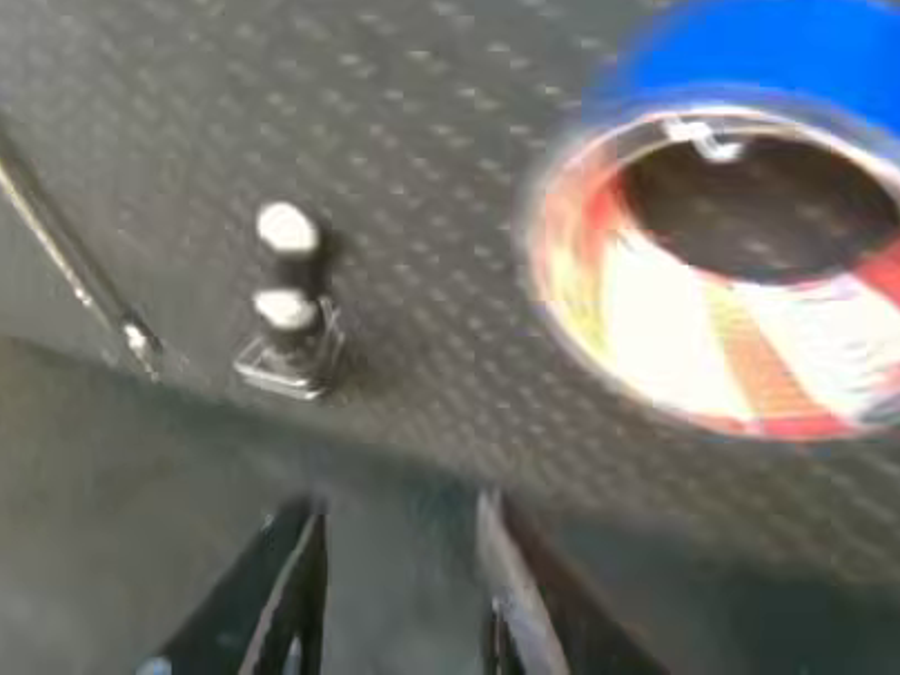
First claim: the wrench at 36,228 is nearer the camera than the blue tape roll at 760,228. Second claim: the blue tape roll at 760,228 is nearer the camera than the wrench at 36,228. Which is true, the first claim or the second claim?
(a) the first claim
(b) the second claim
(b) the second claim
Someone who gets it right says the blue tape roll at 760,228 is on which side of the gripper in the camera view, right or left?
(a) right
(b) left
(a) right
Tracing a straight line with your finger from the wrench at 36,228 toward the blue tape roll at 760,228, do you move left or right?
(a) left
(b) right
(b) right
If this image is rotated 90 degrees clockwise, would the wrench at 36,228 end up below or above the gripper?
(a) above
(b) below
(a) above
